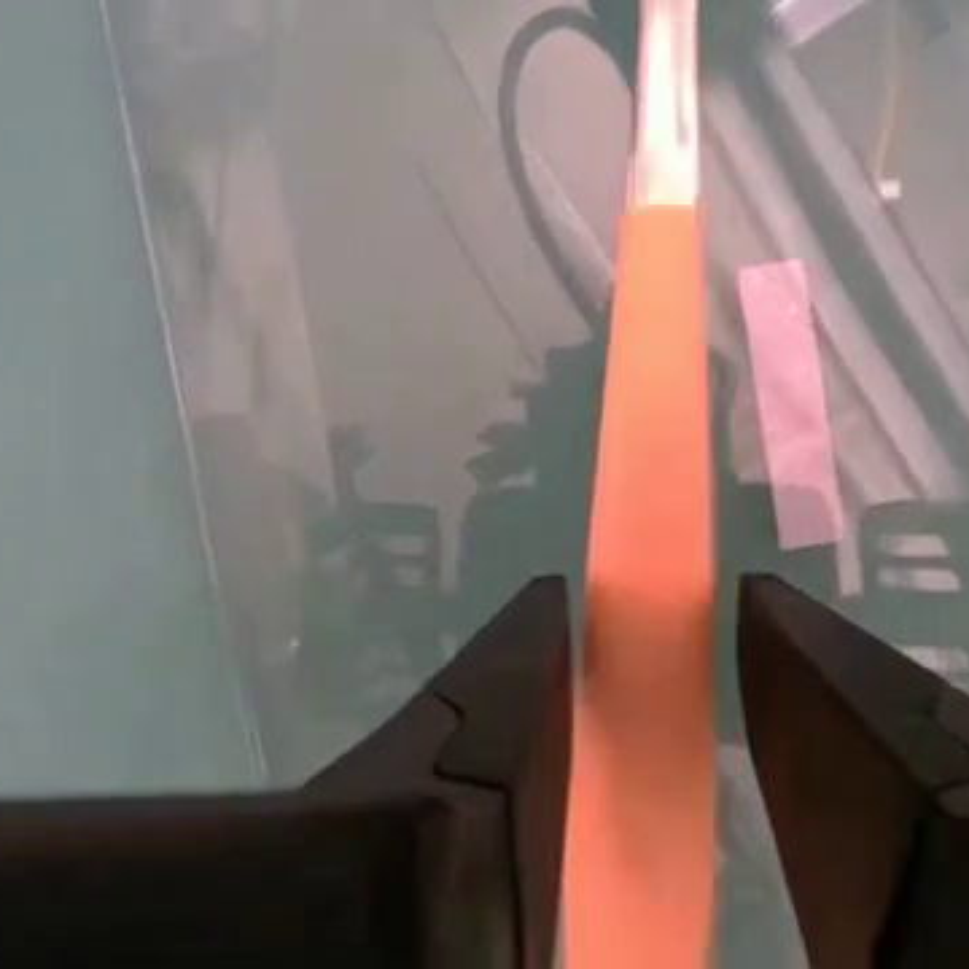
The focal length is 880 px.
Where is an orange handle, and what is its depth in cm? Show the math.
Position in the image: (644, 859)
Endpoints: (587, 584), (710, 591)
Apparent size = √((710 − 587)² + (591 − 584)²) = 123 px
Actual size ≈ 1.4 cm
Depth = focal length × actual size / apparent size = 880 × 1.4 / 123 = 10.0 cm
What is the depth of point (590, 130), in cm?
12.4
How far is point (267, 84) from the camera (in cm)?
12.3
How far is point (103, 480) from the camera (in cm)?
12.3
